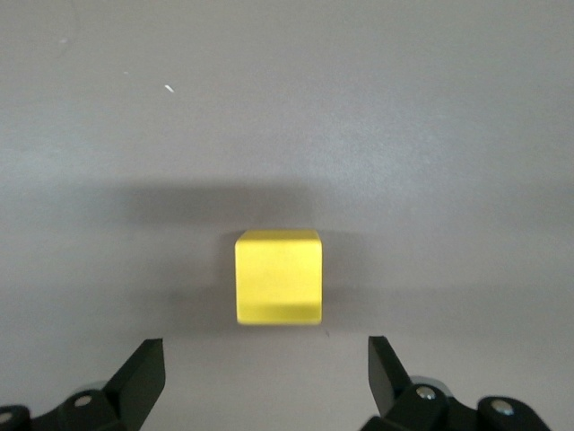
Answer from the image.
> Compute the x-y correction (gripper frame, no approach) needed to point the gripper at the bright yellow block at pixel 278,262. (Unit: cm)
Go 0.5 centimeters right and 3.1 centimeters up.
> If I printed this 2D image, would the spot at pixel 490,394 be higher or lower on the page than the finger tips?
The spot at pixel 490,394 is lower in the 2D image.
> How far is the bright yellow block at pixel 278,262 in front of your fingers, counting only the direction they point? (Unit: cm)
About 3.3 centimeters along the axis.
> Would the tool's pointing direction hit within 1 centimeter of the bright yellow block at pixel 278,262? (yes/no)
no
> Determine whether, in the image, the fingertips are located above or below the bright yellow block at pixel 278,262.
In the image, the fingertips are below the bright yellow block at pixel 278,262.
